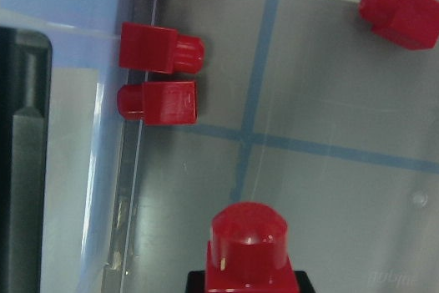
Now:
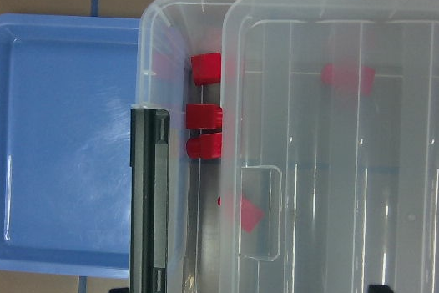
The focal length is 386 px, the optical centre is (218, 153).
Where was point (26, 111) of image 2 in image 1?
out of view
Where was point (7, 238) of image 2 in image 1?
out of view
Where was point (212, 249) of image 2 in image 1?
[149, 257]
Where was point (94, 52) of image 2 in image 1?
out of view
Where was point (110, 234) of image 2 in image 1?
out of view
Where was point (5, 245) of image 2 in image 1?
out of view
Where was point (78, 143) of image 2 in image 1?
out of view
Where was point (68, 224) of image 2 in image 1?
out of view
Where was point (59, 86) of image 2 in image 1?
out of view
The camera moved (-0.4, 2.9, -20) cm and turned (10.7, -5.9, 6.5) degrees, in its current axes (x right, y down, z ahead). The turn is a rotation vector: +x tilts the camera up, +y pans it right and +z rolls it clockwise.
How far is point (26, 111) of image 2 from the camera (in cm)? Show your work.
Match in image 1: out of view, so can't triangulate
Estimated depth ≈ 52.5 cm
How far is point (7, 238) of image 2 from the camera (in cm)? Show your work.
Match in image 1: out of view, so can't triangulate
Estimated depth ≈ 53.1 cm
